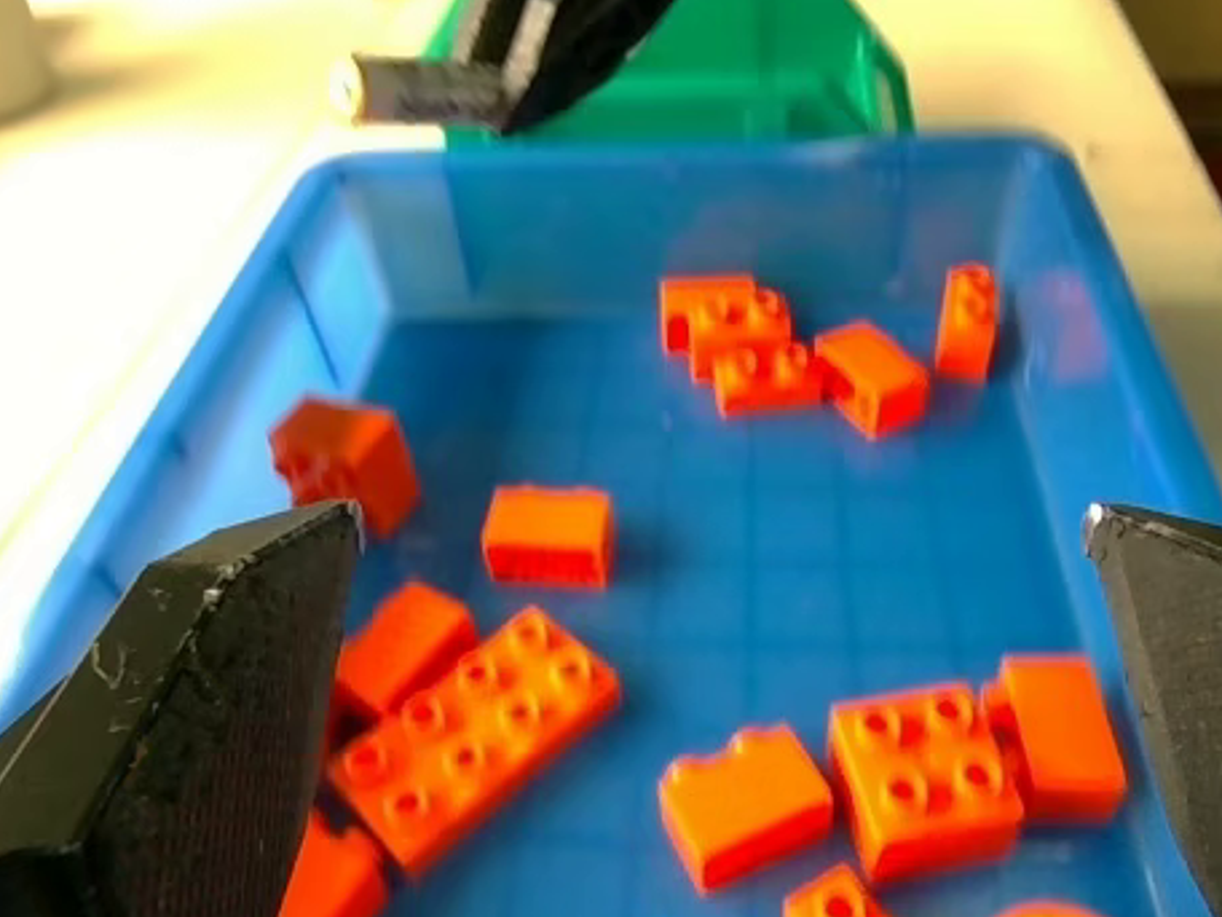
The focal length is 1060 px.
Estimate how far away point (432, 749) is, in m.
0.22
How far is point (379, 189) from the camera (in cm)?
32.5
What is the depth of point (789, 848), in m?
0.21
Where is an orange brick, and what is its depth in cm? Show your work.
Position in the image: (746, 808)
Edges: (671, 835), (815, 770)
Apparent size = √((815 - 671)² + (835 - 770)²) = 158 px
True size ≈ 3.1 cm
Distance from the camera = focal length × true size / apparent size = 1060 × 3.1 / 158 = 20.8 cm
